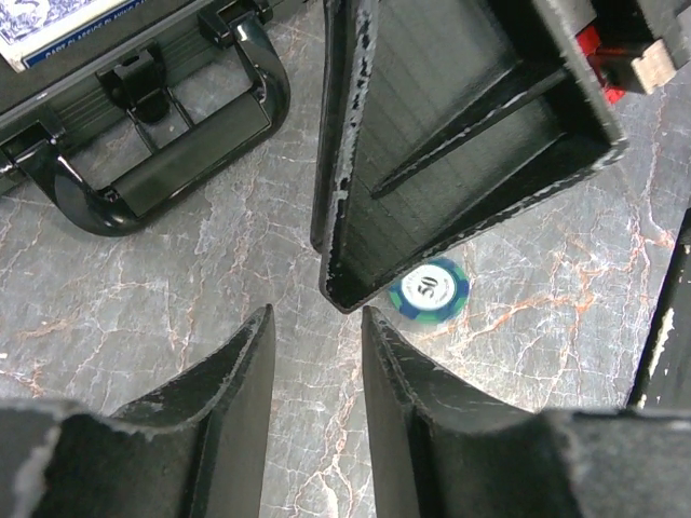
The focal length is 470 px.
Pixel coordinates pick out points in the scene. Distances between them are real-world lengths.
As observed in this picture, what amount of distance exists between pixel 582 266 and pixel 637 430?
0.902ft

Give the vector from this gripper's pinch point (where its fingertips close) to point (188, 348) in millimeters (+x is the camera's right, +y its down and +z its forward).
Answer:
(-71, 26, 85)

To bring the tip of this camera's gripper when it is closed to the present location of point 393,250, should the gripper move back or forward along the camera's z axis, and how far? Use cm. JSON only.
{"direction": "back", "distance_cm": 2.5}

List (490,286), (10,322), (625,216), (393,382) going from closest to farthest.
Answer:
(393,382), (10,322), (490,286), (625,216)

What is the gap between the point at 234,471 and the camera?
2.89 inches

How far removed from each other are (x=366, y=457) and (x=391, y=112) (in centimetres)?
18.2

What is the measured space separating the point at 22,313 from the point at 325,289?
0.185 m

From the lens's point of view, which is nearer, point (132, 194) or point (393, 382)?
point (393, 382)

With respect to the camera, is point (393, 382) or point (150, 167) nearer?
point (393, 382)

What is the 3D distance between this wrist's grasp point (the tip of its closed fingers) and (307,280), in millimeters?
105

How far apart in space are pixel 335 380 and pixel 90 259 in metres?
0.143

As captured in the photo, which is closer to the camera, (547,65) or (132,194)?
(547,65)

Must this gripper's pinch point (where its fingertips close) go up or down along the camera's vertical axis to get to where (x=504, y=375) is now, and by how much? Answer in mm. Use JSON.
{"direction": "down", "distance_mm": 44}

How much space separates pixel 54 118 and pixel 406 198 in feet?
0.580

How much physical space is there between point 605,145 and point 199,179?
0.197 m

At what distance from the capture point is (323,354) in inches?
9.60

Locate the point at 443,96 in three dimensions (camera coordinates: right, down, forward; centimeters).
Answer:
(2.2, -3.7, 10.8)

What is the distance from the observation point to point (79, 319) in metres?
0.229

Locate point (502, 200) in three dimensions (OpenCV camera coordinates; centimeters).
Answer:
(3.8, -1.4, 11.4)

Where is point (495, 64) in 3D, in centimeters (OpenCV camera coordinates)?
(3.3, -4.4, 10.6)

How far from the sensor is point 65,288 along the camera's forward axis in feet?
0.762

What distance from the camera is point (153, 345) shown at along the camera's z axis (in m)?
0.231

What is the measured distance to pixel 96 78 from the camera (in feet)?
0.702

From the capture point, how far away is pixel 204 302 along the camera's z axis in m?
0.241

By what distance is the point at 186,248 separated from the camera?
0.812 feet

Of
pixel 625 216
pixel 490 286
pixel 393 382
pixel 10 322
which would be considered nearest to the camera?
pixel 393 382

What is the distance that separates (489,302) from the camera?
26.6cm
